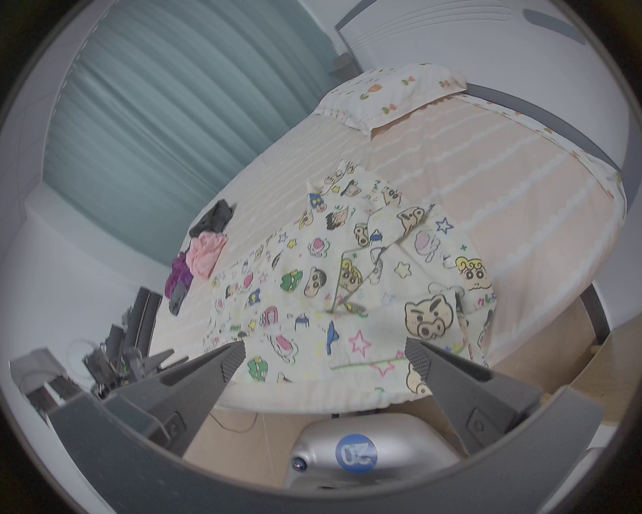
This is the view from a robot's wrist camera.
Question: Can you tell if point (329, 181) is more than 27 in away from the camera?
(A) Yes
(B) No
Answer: (B)

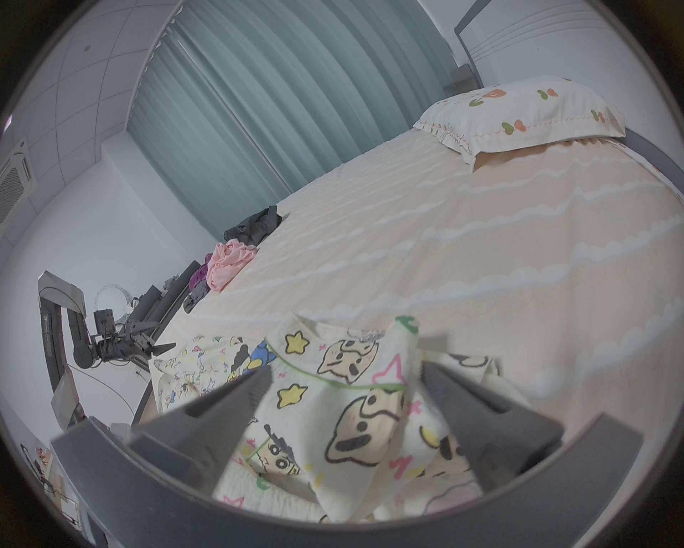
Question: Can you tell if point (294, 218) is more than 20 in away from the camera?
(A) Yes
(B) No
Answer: (A)

